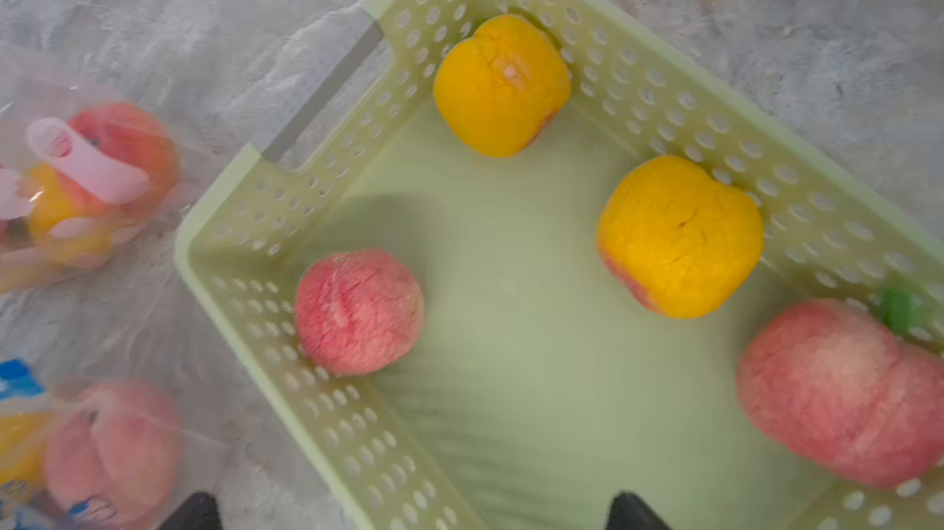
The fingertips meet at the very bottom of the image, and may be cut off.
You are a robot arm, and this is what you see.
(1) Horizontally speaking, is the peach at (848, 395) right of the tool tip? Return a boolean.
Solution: True
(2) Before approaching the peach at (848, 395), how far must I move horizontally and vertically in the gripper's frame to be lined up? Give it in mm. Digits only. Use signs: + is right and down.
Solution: [165, 51]
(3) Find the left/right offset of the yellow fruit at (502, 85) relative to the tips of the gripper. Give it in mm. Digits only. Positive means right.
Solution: 39
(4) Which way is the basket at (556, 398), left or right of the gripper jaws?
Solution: right
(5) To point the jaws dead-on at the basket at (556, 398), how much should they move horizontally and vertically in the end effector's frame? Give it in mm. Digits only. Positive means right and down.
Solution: [74, 108]
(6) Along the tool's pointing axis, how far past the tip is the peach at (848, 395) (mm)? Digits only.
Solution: 87
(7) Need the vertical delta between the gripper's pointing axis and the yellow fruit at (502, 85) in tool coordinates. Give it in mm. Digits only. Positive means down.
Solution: -38
